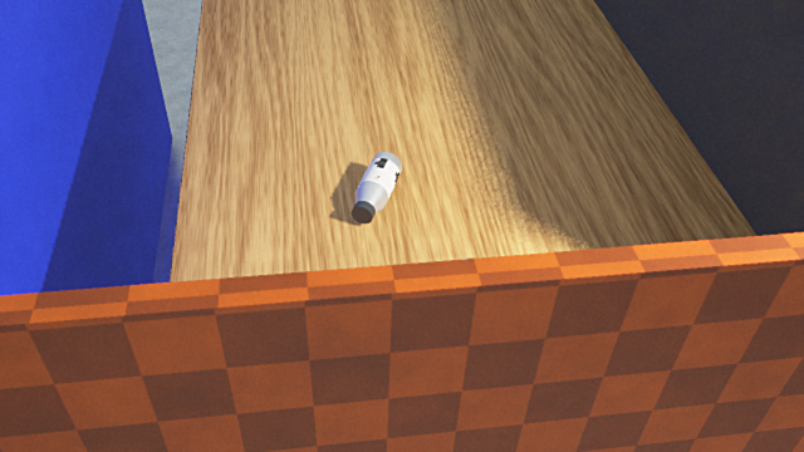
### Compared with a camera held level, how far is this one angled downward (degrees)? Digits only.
43

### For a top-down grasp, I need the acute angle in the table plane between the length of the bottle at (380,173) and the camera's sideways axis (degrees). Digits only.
74

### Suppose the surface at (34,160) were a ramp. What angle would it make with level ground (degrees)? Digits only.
90

